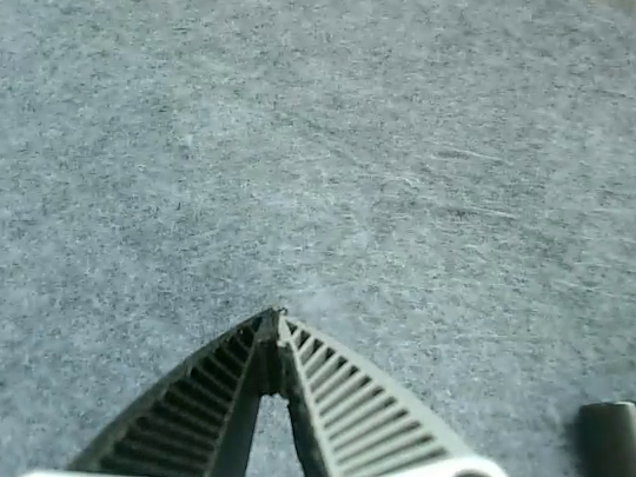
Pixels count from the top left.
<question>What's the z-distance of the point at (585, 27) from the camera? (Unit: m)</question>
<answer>0.239 m</answer>
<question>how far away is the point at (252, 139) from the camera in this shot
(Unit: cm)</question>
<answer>21.6 cm</answer>
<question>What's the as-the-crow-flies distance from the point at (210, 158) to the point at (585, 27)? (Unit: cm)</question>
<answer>17.5 cm</answer>
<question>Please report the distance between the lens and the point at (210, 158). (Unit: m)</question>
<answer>0.212 m</answer>
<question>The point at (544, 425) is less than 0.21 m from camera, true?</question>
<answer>yes</answer>
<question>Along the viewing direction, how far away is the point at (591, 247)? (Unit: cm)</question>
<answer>19.5 cm</answer>
